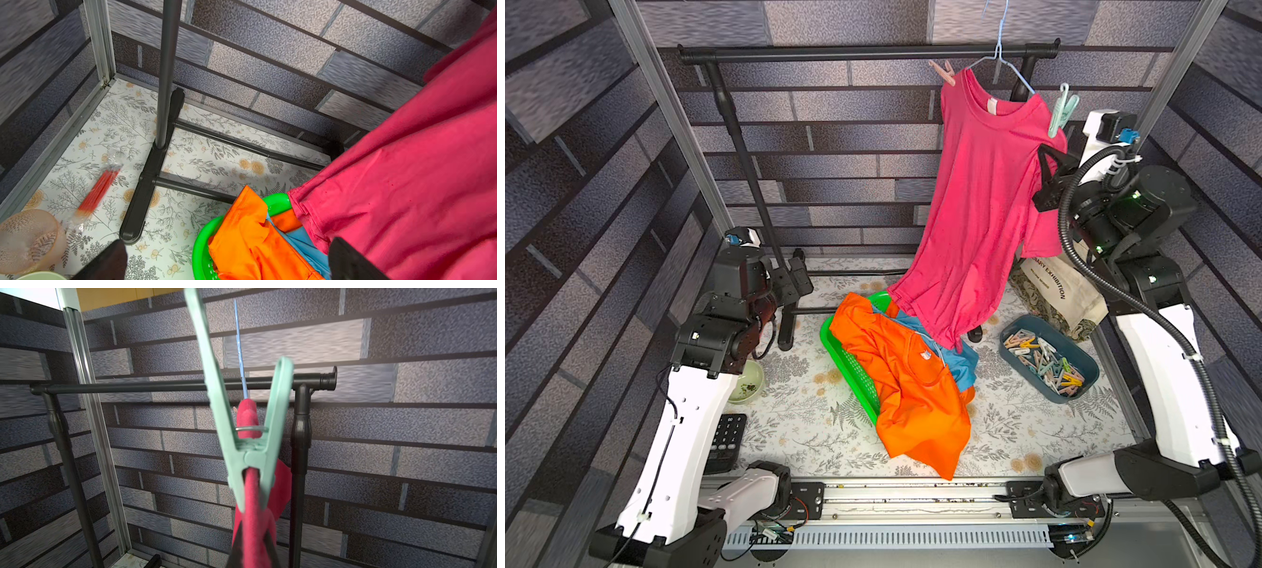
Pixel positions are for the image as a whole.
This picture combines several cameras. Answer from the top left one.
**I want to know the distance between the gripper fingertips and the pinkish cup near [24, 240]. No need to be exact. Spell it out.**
thirty-eight centimetres

